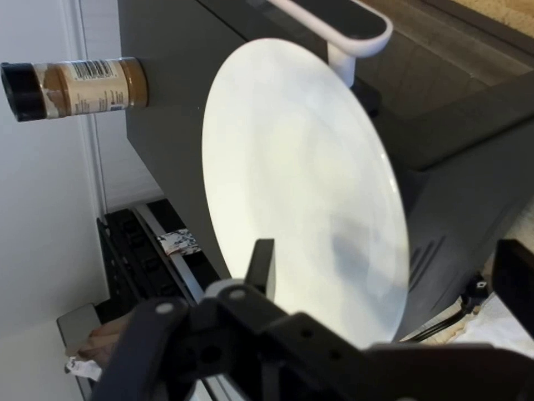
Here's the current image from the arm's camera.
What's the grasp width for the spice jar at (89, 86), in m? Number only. 0.043
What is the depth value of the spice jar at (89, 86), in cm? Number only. 32.9
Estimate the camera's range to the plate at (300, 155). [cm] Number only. 18.6
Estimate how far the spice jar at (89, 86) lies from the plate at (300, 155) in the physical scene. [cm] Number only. 23.6
